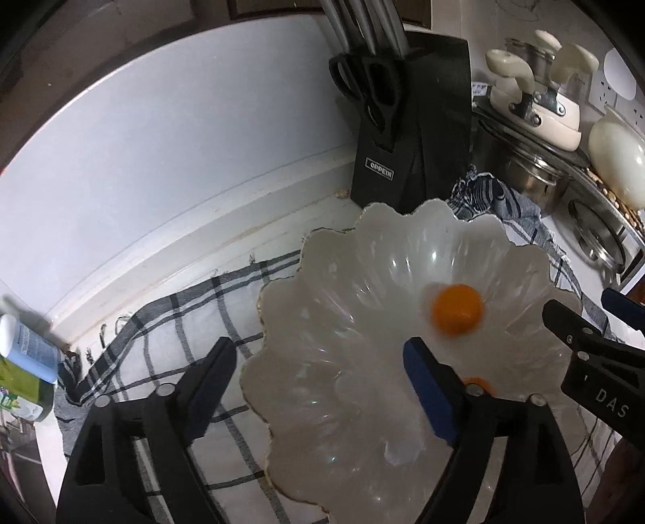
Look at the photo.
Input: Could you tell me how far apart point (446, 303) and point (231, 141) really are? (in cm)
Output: Somewhere around 26.4 cm.
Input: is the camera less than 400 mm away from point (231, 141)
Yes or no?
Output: yes
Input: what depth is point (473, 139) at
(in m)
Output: Somewhere near 0.317 m.
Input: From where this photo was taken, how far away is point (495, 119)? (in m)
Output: Point (495, 119) sits about 0.241 m away.
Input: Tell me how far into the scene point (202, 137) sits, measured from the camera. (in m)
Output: I'd say 0.204 m.
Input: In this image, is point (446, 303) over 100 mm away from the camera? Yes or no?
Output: yes
